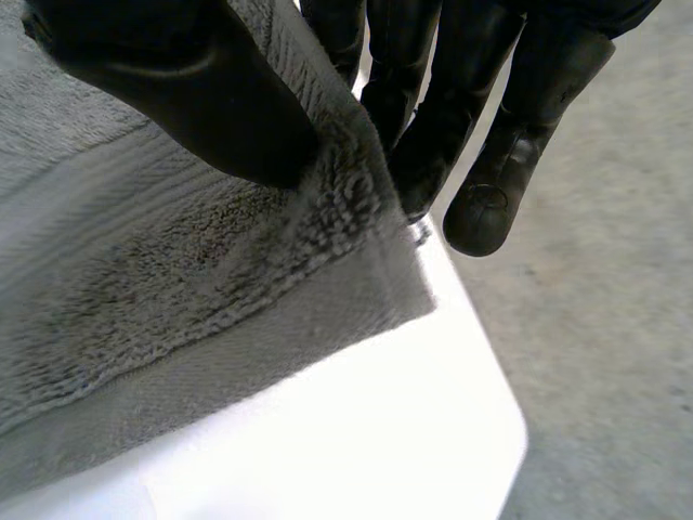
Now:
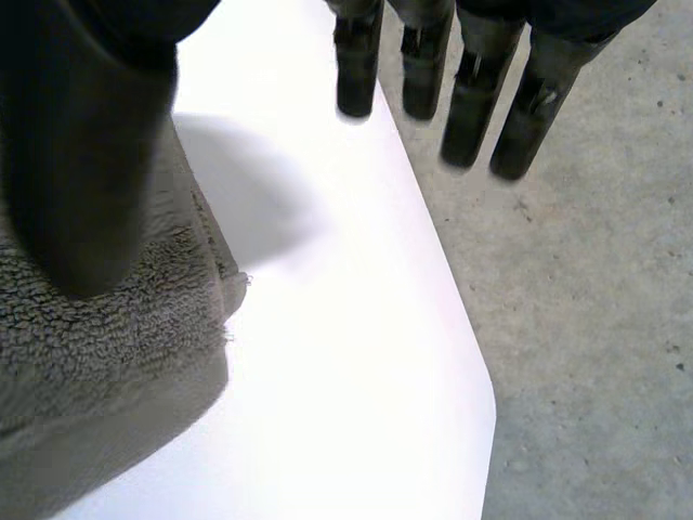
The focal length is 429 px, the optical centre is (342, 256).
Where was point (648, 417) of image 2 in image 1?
[666, 454]
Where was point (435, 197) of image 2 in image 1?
[464, 266]
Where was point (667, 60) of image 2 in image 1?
[631, 158]
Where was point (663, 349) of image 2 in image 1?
[668, 392]
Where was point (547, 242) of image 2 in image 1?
[556, 301]
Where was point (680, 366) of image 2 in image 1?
[686, 408]
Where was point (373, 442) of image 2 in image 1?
[389, 450]
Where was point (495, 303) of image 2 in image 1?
[520, 352]
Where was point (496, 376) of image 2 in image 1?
[528, 414]
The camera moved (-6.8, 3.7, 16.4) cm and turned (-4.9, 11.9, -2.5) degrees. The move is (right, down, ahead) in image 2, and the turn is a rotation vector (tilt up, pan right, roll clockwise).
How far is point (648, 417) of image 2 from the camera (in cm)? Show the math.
Same point in image 1: (666, 454)
Lens distortion: small
With the camera's turn undone = (666, 454) rotated by (4.9, -11.9, 2.5) degrees = (529, 401)
Shift in x = 529 - 648 = -119 px
Pixels from centre = 529 - 342 = 187 px
Depth = (focal length * move right - pixels from centre * move ahead) / shift = (429 * (-6.8) - 187 * 16.4) / (-119) = (-2917.2 - 3066.8) / (-119) = -5984 / (-119) = 50.3 cm
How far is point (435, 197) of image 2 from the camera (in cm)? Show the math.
Same point in image 1: (464, 266)
Lens distortion: small
With the camera's turn undone = (464, 266) rotated by (4.9, -11.9, 2.5) degrees = (372, 233)
Shift in x = 372 - 435 = -63 px
Pixels from centre = 372 - 342 = 30 px
Depth = (focal length * move right - pixels from centre * move ahead) / shift = (429 * (-6.8) - 30 * 16.4) / (-63) = (-2917.2 - 492) / (-63) = -3409.2 / (-63) = 54.1 cm
